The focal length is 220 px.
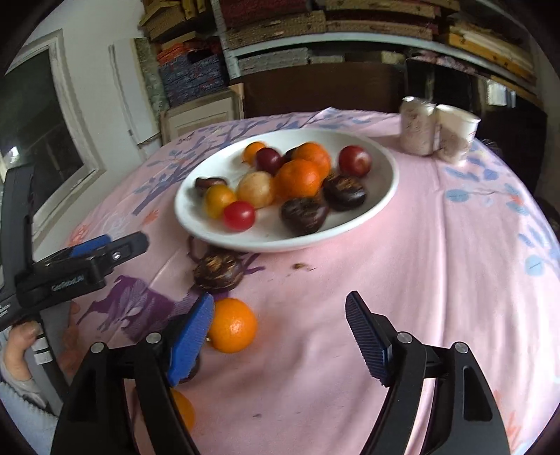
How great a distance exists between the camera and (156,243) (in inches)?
9.12

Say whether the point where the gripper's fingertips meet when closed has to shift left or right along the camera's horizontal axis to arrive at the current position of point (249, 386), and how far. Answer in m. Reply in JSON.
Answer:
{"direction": "left", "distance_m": 0.021}

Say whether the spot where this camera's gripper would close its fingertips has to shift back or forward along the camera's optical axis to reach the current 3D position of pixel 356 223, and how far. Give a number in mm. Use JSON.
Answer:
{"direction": "forward", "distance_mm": 20}

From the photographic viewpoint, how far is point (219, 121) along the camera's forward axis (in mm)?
1089

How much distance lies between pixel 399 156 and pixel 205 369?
1.161ft

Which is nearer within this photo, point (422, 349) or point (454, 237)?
point (422, 349)

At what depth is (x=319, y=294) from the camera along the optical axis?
0.507ft

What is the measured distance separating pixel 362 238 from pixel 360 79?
3.340 ft

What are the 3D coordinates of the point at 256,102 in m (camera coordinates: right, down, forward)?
(-0.141, -0.753, 1.020)

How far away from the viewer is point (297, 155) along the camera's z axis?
22.7 centimetres

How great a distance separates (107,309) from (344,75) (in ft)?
3.875

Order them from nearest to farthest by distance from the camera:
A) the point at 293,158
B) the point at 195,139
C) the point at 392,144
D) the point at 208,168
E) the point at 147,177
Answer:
1. the point at 293,158
2. the point at 208,168
3. the point at 392,144
4. the point at 147,177
5. the point at 195,139

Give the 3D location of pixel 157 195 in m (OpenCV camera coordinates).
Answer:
(-0.215, -0.075, 0.324)

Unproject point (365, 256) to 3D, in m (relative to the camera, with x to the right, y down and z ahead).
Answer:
(0.070, 0.015, 0.170)

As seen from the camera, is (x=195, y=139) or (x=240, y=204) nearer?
(x=240, y=204)

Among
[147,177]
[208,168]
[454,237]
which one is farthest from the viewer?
[147,177]

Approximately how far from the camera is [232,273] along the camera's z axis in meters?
0.160

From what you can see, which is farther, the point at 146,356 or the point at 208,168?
the point at 208,168

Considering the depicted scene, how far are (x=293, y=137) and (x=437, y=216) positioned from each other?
24.2 cm

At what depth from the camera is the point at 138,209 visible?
0.306 meters

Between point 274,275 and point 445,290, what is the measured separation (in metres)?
0.140

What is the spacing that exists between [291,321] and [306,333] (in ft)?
0.049

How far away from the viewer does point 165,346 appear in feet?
0.223

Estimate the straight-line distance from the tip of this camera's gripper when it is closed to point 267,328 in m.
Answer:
0.032

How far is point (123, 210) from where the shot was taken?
0.318 m

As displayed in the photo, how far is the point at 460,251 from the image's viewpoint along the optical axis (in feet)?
0.475

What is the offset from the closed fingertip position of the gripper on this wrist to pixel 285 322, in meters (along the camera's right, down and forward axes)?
(0.002, 0.022, 0.014)
